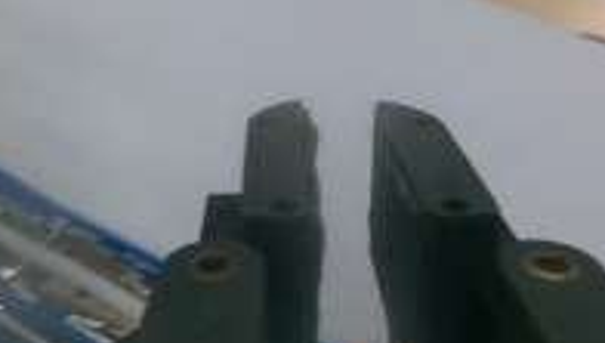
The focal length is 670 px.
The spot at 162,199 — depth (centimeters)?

20.5 centimeters

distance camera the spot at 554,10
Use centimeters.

35.8 centimeters

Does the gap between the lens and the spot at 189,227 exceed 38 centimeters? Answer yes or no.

No

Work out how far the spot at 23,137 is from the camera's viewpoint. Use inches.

8.5 inches

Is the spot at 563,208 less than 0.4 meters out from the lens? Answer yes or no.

Yes

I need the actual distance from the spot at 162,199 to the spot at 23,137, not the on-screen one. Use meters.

0.054 meters

